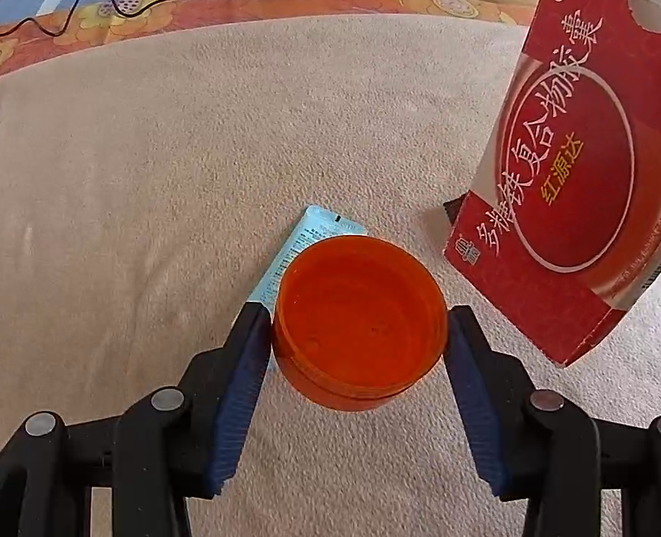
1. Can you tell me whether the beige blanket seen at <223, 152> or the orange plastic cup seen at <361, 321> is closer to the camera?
I'd say the orange plastic cup.
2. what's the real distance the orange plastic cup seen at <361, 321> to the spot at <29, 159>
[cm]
I get 27.4 centimetres.
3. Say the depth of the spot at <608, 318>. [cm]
14.0 centimetres from the camera.
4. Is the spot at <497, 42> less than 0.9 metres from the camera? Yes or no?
Yes
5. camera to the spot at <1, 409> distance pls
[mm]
176 millimetres, roughly.
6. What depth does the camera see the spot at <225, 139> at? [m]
The depth is 0.280 metres.
